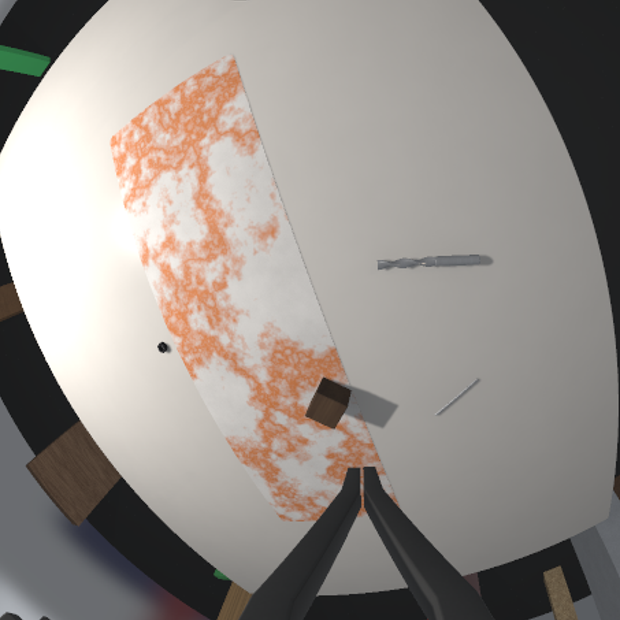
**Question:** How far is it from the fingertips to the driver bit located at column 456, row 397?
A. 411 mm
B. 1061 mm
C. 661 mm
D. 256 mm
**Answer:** D.

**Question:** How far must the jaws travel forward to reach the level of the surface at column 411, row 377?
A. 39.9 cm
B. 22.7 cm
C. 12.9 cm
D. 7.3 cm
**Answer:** B.

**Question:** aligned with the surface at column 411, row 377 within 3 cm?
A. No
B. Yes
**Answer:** A.

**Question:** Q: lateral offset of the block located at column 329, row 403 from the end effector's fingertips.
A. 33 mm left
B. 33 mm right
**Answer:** A.

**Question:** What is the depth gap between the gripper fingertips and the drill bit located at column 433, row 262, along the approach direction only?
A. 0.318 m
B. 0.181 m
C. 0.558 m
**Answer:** B.

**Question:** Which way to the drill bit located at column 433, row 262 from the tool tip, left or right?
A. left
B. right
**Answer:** B.

